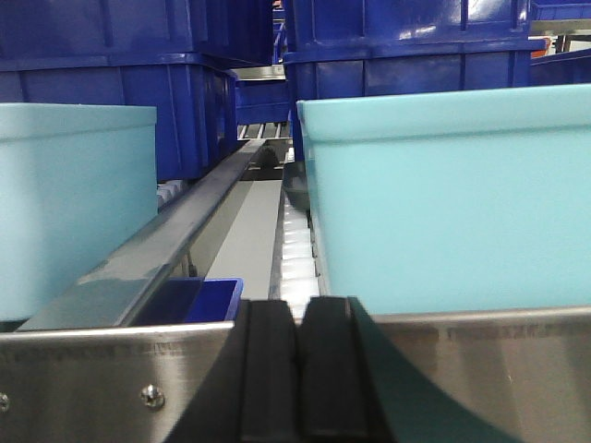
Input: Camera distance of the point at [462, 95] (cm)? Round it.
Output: 20 cm
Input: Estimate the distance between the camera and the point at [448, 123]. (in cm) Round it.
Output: 21 cm
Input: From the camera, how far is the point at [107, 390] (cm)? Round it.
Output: 20 cm
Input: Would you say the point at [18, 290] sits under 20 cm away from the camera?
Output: No
